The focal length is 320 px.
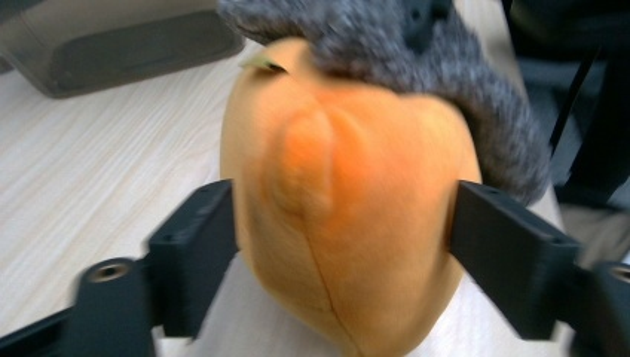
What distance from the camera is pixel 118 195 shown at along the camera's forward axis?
0.723 ft

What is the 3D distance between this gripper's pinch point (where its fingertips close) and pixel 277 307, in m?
0.087

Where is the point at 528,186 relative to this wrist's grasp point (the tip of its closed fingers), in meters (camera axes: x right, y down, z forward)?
(0.088, -0.004, 0.033)

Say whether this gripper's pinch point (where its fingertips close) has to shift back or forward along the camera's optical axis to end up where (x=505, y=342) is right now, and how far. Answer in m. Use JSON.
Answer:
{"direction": "forward", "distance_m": 0.040}

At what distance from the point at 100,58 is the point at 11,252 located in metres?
0.172

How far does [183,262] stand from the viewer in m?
0.063

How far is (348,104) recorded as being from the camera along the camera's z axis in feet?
0.310

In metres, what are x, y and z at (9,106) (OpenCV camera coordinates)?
(-0.276, -0.066, 0.290)

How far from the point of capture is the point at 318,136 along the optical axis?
0.088 meters

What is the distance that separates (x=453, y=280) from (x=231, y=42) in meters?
0.295

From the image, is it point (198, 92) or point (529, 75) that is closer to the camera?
point (198, 92)

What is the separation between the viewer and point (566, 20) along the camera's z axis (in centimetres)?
24.5

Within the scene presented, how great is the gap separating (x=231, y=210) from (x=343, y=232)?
33 millimetres

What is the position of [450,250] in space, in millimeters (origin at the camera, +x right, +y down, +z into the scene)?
(42, 22, 99)

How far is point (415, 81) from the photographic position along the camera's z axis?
10.5 centimetres

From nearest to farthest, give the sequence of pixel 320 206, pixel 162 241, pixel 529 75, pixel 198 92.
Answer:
1. pixel 162 241
2. pixel 320 206
3. pixel 198 92
4. pixel 529 75

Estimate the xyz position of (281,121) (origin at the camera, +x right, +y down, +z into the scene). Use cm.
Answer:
(-1.0, -1.7, 9.7)

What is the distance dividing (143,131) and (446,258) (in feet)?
0.818

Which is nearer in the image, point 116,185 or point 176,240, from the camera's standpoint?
point 176,240

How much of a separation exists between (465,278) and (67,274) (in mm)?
225

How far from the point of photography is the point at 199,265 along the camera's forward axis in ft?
0.228

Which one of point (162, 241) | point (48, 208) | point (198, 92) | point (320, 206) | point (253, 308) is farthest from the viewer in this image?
point (198, 92)

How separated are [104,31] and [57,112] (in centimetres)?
8.4

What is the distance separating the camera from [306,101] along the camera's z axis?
96 millimetres

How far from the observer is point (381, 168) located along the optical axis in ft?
0.298

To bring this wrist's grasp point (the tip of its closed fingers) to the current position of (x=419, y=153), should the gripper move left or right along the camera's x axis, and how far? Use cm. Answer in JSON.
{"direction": "right", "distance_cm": 2.2}

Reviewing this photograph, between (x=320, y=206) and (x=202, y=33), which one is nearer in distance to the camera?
(x=320, y=206)
